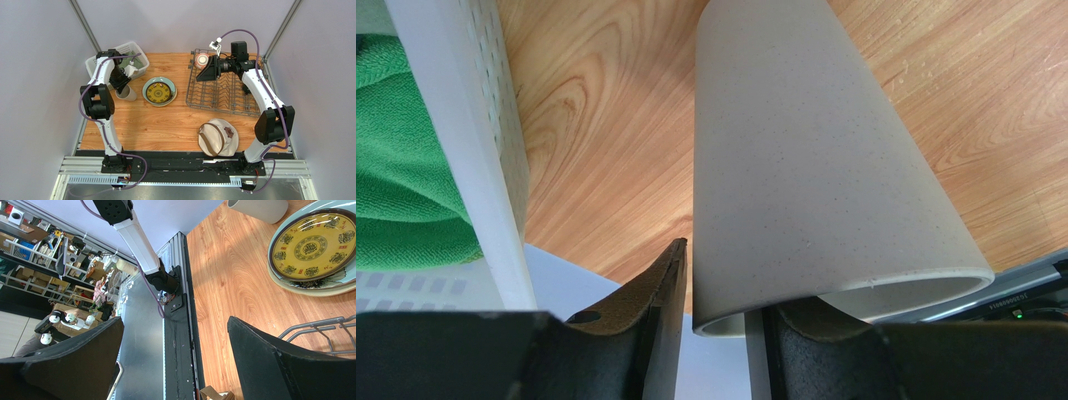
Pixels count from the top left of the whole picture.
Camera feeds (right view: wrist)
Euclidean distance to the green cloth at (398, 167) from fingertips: 16 centimetres.
